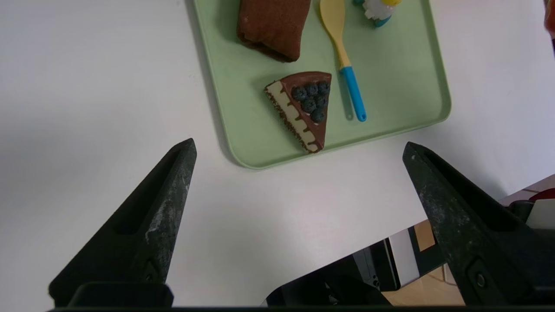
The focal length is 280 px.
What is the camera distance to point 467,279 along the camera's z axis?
0.273 feet

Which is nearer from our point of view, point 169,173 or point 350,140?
point 169,173

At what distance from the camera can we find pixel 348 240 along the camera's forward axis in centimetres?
37.2

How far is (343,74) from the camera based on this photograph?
1.254 ft

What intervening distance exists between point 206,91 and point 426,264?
522 millimetres

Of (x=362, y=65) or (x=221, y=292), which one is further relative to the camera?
(x=362, y=65)

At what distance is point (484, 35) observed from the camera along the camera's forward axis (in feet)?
1.723

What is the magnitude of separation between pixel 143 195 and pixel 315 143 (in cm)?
24.6

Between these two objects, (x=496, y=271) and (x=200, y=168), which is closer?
(x=496, y=271)

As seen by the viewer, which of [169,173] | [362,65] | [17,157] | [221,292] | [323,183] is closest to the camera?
[169,173]

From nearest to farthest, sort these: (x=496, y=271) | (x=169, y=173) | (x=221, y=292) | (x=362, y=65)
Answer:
(x=496, y=271)
(x=169, y=173)
(x=221, y=292)
(x=362, y=65)

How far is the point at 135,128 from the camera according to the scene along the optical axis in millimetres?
281

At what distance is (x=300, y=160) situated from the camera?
0.352m

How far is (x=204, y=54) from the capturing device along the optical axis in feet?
1.034

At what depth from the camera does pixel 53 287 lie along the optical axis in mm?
61

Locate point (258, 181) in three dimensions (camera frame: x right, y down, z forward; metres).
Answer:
(-0.022, 0.028, 0.328)

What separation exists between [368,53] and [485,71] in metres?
0.279

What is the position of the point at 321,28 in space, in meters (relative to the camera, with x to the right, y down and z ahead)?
(0.060, -0.176, 0.378)

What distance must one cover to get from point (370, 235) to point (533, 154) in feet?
1.435

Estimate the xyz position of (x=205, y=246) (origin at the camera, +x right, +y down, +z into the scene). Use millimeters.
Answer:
(-77, 95, 299)

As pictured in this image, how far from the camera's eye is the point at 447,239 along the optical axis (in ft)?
0.304

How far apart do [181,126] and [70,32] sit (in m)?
0.134

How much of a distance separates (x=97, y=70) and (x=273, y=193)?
22.4 centimetres
